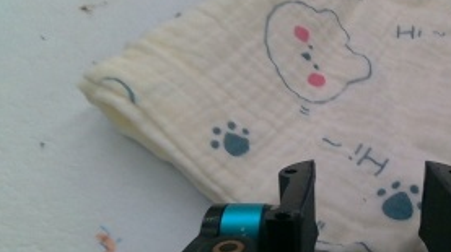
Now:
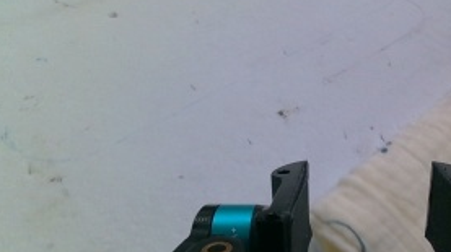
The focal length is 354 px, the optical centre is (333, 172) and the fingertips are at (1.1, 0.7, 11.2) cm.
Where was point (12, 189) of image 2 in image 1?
out of view
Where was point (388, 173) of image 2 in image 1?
[174, 31]
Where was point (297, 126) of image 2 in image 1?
[103, 19]
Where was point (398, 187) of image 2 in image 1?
[184, 42]
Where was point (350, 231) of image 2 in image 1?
[120, 84]
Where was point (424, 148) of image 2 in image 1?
[217, 5]
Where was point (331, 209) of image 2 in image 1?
[104, 68]
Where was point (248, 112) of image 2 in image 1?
[44, 11]
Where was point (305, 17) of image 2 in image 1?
out of view
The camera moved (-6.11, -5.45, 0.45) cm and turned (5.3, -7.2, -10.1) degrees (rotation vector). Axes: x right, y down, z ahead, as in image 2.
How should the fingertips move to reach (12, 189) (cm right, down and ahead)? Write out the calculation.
In image 1: out of view, so can't triangulate
Estimated depth ~ 15.8 cm
Right of the camera ~ -14.5 cm
Down from the camera ~ 0.7 cm
Offset = (right, down, depth) - fingertips = (-14.5, 0.7, 15.8) - (1.1, 0.7, 11.2) = (-15.6, 0.0, 4.6) cm
Would the fingertips close on that exact spot? no
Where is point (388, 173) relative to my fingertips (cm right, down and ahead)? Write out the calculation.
In image 1: (174, 31)
Lens distortion: small
Without the rotation = (174, 31) rotated by (-5.3, 7.2, 10.1) degrees = (251, 53)
Disparity in x = 251 - 388 = -137 px
Pixels from centre = 251 - 333 = -82 px
Depth = (focal length * move right - pixels from centre * move ahead) / disparity = (354 * (-6.11) - (-82) * 0.45) / (-137) = (-2162.94 - (-36.9)) / (-137) = -2126.04 / (-137) = 15.5 cm
Right of the camera = (x - centre x) * depth / focal length = (388 - 333) * 15.5 / 354 = 2.4 cm
Down from the camera = (y - centre y) * depth / focal length = (173 - 172) * 15.5 / 354 = 0.0 cm
Offset = (right, down, depth) - fingertips = (2.4, 0.0, 15.5) - (1.1, 0.7, 11.2) = (1.3, -0.7, 4.3) cm
Would the fingertips close on that exact spot? no
